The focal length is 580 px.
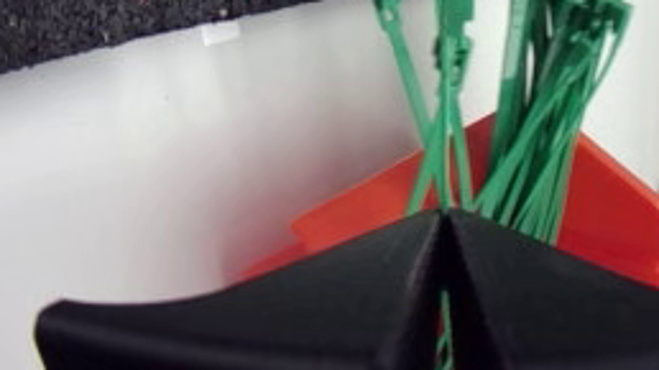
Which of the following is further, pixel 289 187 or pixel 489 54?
pixel 489 54

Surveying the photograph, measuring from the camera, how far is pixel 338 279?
0.07 meters

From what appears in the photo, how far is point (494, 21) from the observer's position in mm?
268

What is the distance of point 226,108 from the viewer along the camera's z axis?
0.664ft

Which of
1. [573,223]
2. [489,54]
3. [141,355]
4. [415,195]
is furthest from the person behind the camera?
[489,54]

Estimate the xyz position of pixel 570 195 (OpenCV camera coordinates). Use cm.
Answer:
(9.7, 0.6, 22.3)

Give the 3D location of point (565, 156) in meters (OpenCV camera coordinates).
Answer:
(0.085, -0.009, 0.197)

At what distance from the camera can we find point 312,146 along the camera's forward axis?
230 millimetres

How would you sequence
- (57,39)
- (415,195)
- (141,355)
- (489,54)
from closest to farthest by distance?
(141,355) → (57,39) → (415,195) → (489,54)

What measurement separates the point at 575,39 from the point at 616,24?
14 mm

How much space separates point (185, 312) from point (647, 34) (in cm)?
44.8

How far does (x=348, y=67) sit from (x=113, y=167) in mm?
101

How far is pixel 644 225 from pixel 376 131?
11.8 cm

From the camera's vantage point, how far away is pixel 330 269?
0.234 ft

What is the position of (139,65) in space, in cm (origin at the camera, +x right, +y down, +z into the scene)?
(-6.2, -3.6, 17.9)

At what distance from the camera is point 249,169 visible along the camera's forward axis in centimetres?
21.5

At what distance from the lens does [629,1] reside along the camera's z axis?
36.3 cm

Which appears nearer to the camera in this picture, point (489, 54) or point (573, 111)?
point (573, 111)

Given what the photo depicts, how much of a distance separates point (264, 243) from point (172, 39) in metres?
0.09

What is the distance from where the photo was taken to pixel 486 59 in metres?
0.27

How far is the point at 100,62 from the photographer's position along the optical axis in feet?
0.56

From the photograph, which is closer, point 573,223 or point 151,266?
point 151,266
